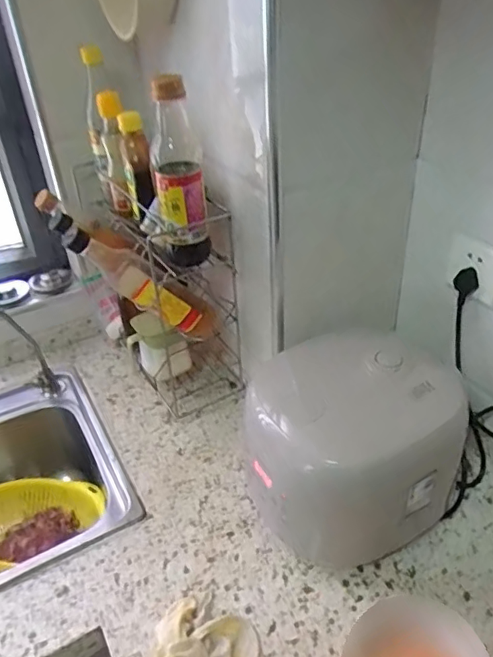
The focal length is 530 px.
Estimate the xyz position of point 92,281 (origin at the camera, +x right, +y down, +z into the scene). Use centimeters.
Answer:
(-28.9, -8.9, 99.4)

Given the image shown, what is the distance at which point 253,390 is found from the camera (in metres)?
0.702

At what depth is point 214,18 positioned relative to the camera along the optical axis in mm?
731

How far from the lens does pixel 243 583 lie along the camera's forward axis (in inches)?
25.86

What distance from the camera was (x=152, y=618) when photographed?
0.630 meters

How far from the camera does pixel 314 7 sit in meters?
0.586

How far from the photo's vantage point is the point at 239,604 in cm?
63.8

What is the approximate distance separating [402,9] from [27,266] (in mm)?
831

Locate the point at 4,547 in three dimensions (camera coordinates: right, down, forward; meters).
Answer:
(-0.381, 0.344, 0.830)

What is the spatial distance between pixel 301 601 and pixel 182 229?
0.487 metres

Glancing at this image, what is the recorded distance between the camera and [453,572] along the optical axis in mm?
658

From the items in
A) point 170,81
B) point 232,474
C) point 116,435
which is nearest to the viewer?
point 170,81

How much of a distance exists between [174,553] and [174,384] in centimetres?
29.9

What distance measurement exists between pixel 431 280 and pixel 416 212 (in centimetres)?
10.5

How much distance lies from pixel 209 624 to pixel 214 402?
1.241 ft

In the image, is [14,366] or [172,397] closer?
[172,397]

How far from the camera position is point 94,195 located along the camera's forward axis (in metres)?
1.006

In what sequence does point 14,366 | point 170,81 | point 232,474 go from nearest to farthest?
point 170,81 → point 232,474 → point 14,366

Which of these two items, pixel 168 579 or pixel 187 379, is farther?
pixel 187 379

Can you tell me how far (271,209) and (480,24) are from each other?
342 mm

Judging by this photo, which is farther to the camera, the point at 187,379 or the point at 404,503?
the point at 187,379

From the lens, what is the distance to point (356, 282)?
34.16 inches

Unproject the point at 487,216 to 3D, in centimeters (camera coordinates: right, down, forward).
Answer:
(30.6, -14.2, 67.0)
